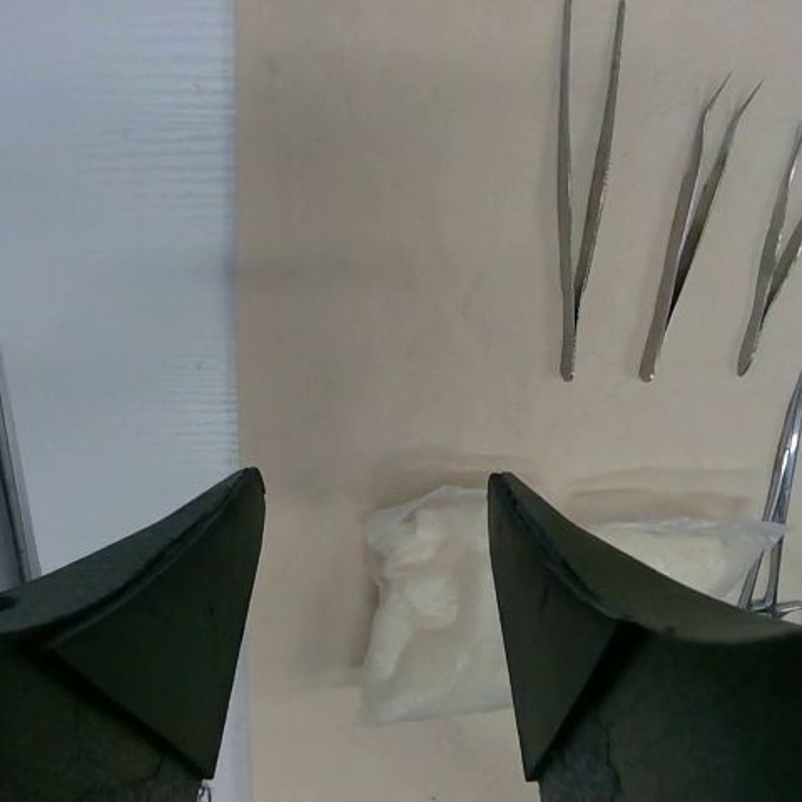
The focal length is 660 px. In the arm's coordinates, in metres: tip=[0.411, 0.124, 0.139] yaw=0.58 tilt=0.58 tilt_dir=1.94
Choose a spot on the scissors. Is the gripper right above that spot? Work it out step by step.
Scissors: at (776, 510)
Spot straight below the gripper: (350, 357)
Offset right in the image ≈ 0.205 m
Offset up in the image ≈ -0.083 m
Image right, in the arm's axes = (cos(yaw), sin(yaw)) = (cos(0.58), sin(0.58)) = (0.836, 0.548)
Image up, in the arm's axes = (-sin(yaw), cos(yaw)) = (-0.548, 0.836)
Move = offset right × image right + offset up × image up = 0.205 × (0.836, 0.548) + (-0.083) × (-0.548, 0.836) = (0.217, 0.043) m
Target = tip + move = (0.411, 0.124) + (0.217, 0.043) = (0.628, 0.167) m
Distance to move = √(0.217² + 0.043²) = 0.221 m
Lined up (within 0.02 m)? 0.221 ≥ 0.02, so no
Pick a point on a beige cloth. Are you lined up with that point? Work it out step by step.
Beige cloth: at (400, 304)
Spot straight below the gripper: (350, 357)
Offset right in the image ≈ 0.020 m
Offset up in the image ≈ 0.021 m
Image right, in the arm's axes = (cos(yaw), sin(yaw)) = (cos(0.58), sin(0.58)) = (0.836, 0.548)
Image up, in the arm's axes = (-sin(yaw), cos(yaw)) = (-0.548, 0.836)
Move = offset right × image right + offset up × image up = 0.020 × (0.836, 0.548) + 0.021 × (-0.548, 0.836) = (0.005, 0.029) m
Target = tip + move = (0.411, 0.124) + (0.005, 0.029) = (0.416, 0.153) m
Distance to move = √(0.005² + 0.029²) = 0.029 m
Lined up (within 0.02 m)? 0.029 ≥ 0.02, so no
